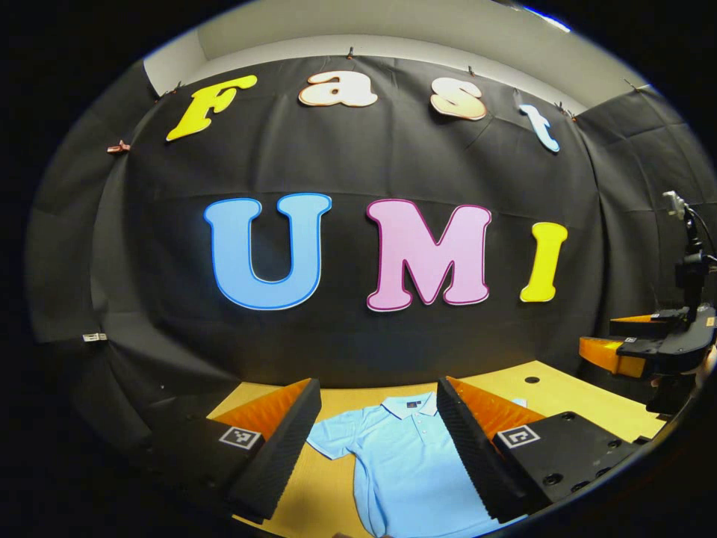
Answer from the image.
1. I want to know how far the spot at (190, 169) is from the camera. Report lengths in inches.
The spot at (190, 169) is at a depth of 20.8 in.
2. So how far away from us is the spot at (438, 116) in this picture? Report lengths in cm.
The spot at (438, 116) has a depth from the camera of 58.8 cm.
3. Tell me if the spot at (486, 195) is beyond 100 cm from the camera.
No.
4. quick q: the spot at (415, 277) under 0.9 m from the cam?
Yes.
